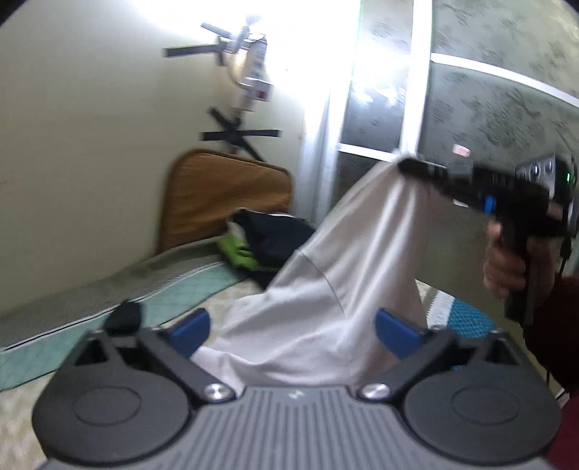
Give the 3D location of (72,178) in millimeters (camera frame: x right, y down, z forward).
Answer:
(-349, -115, 308)

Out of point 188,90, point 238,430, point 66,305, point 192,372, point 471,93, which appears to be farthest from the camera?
point 471,93

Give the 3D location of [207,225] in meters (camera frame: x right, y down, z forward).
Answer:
(-0.184, -0.054, 0.547)

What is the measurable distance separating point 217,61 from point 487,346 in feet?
1.990

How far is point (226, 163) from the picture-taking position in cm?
54.6

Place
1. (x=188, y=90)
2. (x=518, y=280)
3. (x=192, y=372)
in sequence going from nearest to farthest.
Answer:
1. (x=192, y=372)
2. (x=518, y=280)
3. (x=188, y=90)

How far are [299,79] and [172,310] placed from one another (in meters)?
0.673

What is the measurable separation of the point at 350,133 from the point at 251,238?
0.456m

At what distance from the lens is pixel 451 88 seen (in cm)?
50.5

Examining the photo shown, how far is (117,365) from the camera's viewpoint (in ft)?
0.203

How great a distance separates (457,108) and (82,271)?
2.864 ft

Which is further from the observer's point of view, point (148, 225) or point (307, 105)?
point (307, 105)

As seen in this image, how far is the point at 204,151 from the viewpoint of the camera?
1.637ft

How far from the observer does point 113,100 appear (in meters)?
0.316

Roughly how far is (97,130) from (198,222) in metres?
0.276

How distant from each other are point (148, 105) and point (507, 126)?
770 mm

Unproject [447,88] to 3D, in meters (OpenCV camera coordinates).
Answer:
(0.380, -0.408, 0.512)

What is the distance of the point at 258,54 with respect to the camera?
1.529ft

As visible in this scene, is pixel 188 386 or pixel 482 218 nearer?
pixel 188 386

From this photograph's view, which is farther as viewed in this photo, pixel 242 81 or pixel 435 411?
pixel 242 81

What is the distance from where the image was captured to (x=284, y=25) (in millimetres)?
528

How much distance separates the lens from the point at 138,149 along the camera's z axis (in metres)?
0.390

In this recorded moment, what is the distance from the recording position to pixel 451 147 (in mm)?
557
